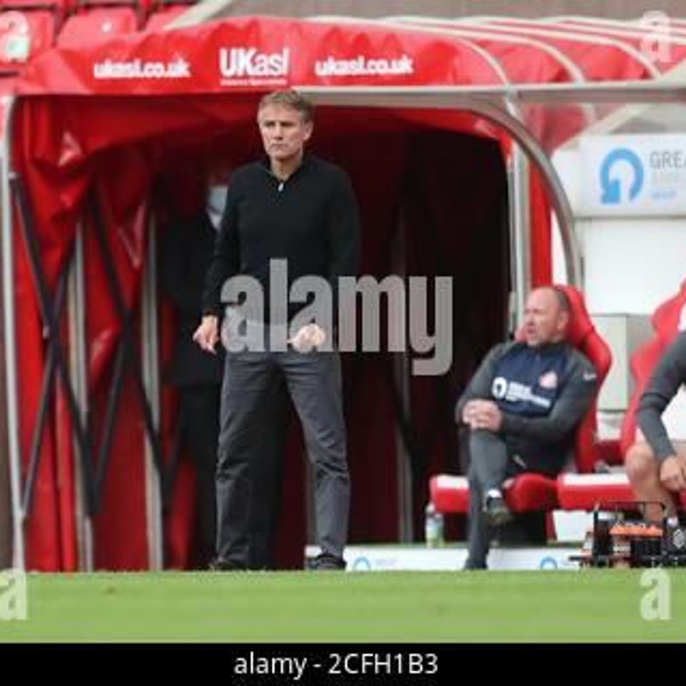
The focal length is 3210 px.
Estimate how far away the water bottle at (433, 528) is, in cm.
1582.0
